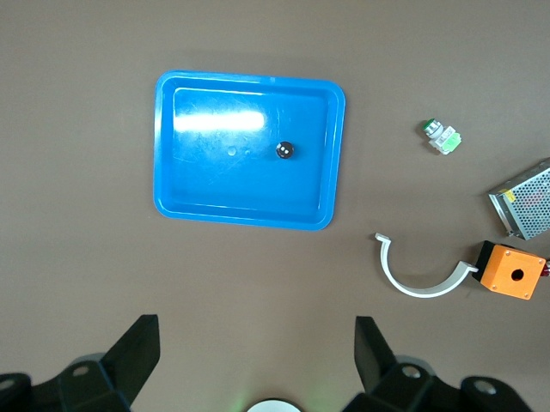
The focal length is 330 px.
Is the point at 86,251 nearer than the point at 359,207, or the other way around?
the point at 359,207

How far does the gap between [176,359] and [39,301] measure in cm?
31.5

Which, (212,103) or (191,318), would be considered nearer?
(212,103)

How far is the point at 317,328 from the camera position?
67.9 cm

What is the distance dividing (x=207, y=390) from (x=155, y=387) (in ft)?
0.38

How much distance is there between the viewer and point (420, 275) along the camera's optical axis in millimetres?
647

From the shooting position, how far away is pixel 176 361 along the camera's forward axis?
710mm

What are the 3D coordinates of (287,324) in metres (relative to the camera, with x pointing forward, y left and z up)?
(0.680, -0.020, -0.234)

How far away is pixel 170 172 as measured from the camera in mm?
631

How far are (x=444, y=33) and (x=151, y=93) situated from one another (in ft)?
1.74

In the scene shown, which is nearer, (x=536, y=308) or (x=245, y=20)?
(x=245, y=20)

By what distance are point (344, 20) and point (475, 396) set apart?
615 millimetres

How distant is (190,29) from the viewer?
1.930 feet

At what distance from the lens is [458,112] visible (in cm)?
59.0

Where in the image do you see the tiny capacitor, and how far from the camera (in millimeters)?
[284,150], 577 millimeters

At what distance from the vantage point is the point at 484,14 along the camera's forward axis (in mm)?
559

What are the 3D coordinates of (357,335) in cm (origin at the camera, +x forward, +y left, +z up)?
(14.4, -3.5, -5.4)

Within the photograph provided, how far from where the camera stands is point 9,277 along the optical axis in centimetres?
69.5
